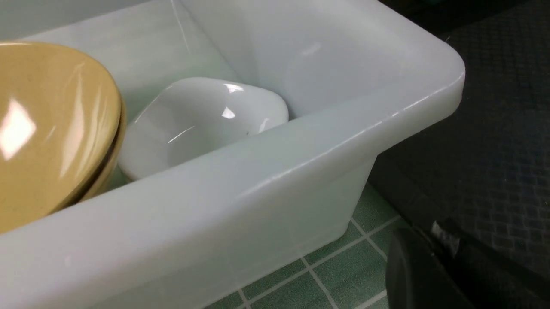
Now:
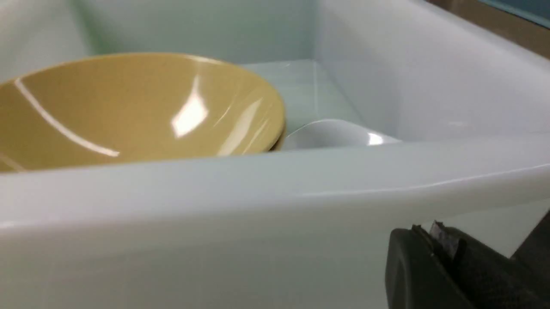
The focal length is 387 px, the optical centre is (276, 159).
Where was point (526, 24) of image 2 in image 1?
out of view
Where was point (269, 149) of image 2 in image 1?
[100, 157]
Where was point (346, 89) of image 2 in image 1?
[205, 31]
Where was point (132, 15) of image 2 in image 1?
out of view
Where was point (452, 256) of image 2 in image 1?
on the gripper
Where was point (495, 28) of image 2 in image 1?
out of view
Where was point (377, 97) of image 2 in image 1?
[232, 40]
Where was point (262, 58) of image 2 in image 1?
[108, 9]
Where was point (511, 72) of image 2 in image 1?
[328, 13]
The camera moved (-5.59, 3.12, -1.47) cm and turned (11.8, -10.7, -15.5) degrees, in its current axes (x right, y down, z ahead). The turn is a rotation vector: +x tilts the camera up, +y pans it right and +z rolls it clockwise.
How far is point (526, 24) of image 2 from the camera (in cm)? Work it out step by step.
Same point in image 1: out of view, so can't triangulate
Estimated depth ≈ 49.6 cm
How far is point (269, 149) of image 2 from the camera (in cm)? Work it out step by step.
Same point in image 1: (100, 157)
Lens distortion: small
Corrected for the turn = (100, 157) rotated by (-11.8, 10.7, 15.5) degrees = (176, 199)
Shift in x = 176 - 269 = -93 px
Pixels from centre = 176 - 276 = -100 px
Depth = (focal length · move right - pixels from centre · move ahead) / shift = (387 · (-5.59) - (-100) · (-1.47)) / (-93) = (-2163.33 - 147) / (-93) = -2310.33 / (-93) = 24.8 cm
